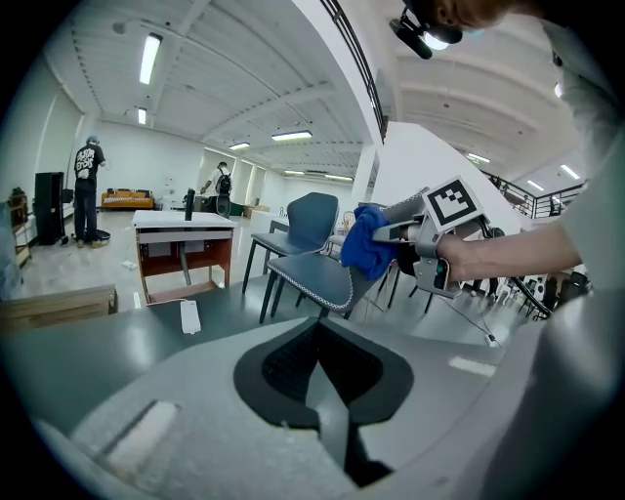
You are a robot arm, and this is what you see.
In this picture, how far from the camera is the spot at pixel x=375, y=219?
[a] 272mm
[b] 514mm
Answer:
a
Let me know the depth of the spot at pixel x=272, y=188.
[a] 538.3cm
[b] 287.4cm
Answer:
a
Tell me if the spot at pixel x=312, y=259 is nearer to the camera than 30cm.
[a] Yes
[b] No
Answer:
b
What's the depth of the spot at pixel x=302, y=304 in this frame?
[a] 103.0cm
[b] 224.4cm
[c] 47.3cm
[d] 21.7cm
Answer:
a
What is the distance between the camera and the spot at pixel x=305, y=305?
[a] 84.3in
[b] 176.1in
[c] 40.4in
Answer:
c
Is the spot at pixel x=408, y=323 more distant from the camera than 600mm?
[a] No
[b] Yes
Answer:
b
